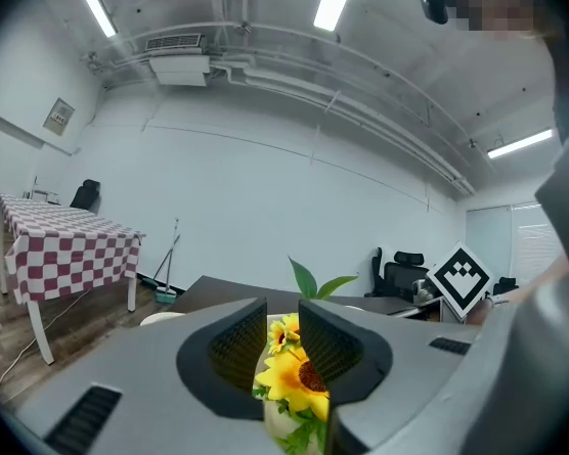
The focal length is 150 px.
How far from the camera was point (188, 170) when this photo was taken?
165.8cm

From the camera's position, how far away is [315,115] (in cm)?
195.0

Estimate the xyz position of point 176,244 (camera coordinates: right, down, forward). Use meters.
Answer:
(-1.271, 0.217, 1.609)

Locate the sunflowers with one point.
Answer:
[291, 369]

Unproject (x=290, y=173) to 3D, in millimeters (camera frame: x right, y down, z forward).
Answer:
(70, -679, 1859)

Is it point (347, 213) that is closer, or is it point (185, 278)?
point (185, 278)

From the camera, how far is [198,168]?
1.678m

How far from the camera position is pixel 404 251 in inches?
82.51

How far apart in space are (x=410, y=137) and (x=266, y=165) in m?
2.043

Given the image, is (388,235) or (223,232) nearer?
(223,232)

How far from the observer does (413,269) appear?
4.489ft

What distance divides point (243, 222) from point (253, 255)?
0.398 m

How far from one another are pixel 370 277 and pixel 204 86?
3.821 metres

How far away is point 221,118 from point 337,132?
167.2cm

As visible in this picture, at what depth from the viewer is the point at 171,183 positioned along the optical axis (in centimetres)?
161.6

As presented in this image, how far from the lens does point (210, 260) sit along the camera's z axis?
167.5 cm

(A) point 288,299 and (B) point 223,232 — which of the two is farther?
(B) point 223,232

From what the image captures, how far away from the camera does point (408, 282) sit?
4.437 feet
